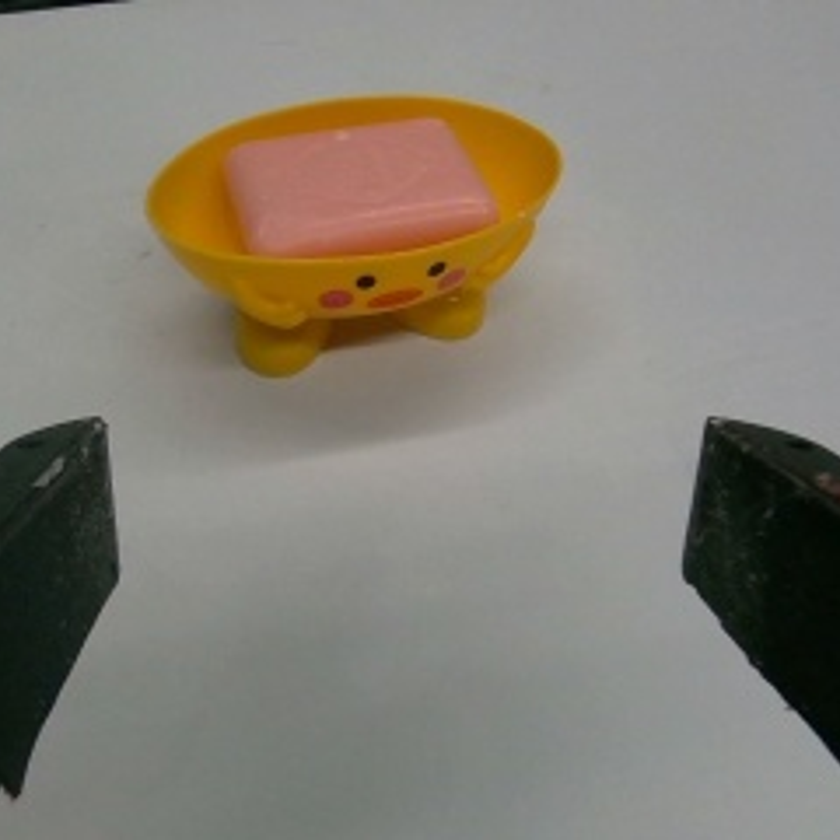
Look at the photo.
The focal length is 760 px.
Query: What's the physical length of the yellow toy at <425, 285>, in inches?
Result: 4.5
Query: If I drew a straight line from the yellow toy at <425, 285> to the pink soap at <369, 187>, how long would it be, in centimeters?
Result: 3.4
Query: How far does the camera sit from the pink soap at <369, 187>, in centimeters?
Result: 22.3
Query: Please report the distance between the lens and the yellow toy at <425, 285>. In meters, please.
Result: 0.219
